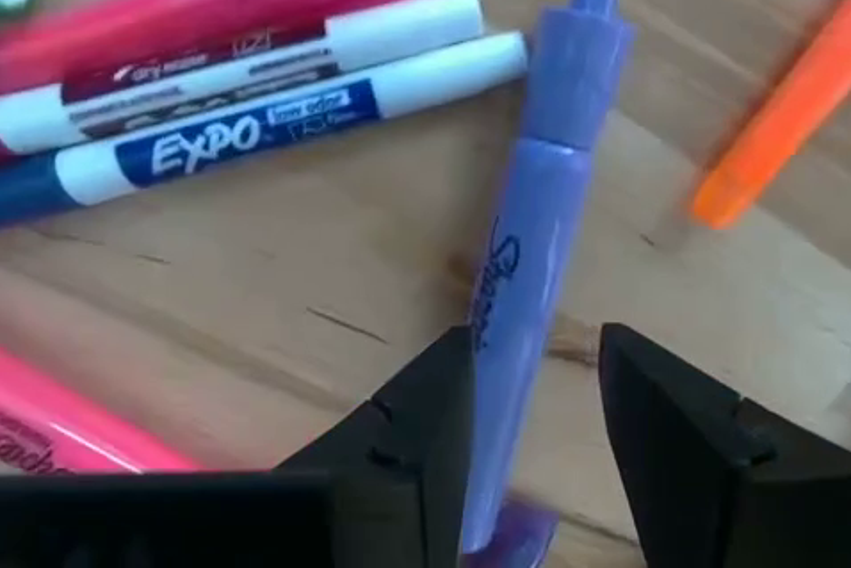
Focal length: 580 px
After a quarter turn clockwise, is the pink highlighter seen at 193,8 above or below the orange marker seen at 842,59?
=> Above.
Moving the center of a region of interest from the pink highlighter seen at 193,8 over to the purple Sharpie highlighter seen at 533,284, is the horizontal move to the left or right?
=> Right.
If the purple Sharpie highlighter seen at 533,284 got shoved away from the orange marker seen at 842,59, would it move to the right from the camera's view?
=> No.
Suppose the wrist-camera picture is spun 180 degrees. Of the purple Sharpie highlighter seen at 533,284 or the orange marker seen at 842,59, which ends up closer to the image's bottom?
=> The orange marker.
